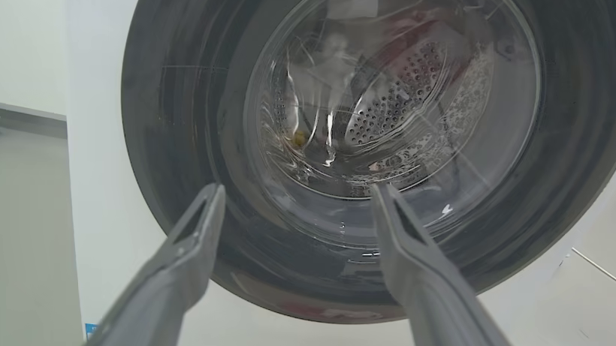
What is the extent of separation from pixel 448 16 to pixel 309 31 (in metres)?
0.14

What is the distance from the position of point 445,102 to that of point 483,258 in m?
0.20

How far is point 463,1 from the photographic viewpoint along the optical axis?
0.35 metres

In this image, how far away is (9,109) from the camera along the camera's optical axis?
87.6 cm

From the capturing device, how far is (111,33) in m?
0.29

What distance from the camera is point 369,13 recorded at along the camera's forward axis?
0.35m

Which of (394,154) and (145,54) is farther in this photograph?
(394,154)

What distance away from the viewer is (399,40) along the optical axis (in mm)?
370

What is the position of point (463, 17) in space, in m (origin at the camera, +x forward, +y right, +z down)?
(0.360, 0.150, -0.151)

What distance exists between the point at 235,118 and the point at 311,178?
122mm

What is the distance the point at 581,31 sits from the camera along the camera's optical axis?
331 mm

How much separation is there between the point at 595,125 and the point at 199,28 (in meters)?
0.39

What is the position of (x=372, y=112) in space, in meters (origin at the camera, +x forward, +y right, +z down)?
(0.410, 0.071, -0.067)

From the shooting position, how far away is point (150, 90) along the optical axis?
0.30 m

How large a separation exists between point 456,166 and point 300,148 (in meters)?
0.18

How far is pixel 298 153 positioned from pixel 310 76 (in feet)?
0.28

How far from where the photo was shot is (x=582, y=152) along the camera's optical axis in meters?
0.39

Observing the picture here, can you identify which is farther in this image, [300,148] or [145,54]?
[300,148]

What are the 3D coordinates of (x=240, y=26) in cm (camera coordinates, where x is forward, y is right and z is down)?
(30.8, -5.7, -12.3)

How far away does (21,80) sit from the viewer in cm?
84.5

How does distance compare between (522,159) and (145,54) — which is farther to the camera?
(522,159)
